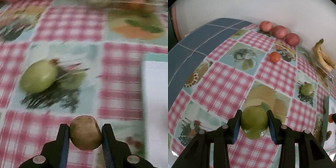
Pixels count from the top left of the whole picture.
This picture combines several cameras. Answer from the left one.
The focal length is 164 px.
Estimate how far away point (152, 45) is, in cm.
24.4
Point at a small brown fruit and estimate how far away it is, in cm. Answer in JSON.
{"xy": [85, 135], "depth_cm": 10.6}
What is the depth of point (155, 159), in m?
0.16
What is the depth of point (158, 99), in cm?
19.7
